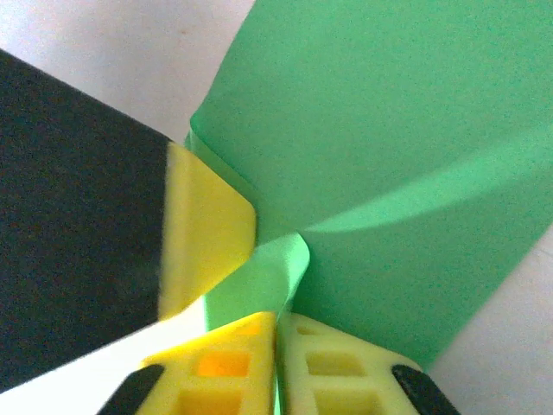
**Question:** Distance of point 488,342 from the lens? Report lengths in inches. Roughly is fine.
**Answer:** About 3 in

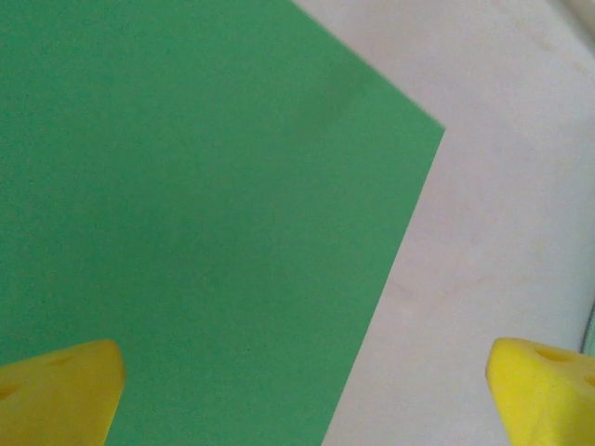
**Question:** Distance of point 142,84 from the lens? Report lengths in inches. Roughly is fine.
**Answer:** About 5 in

